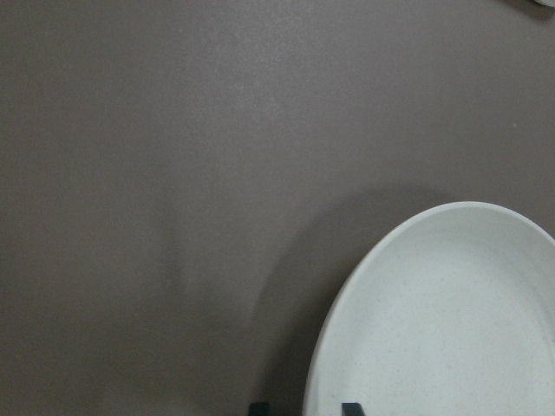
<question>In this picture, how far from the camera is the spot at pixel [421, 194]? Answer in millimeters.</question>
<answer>216 millimeters.</answer>
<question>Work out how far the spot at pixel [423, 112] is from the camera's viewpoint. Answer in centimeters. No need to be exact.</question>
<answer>23 centimeters.</answer>
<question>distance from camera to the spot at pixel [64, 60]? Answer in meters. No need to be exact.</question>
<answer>0.15 meters.</answer>
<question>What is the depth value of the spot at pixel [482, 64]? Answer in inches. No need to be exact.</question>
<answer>10 inches.</answer>
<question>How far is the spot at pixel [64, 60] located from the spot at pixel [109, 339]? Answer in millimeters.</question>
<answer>105 millimeters.</answer>
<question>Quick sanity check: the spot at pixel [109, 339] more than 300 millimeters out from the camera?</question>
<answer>No.</answer>
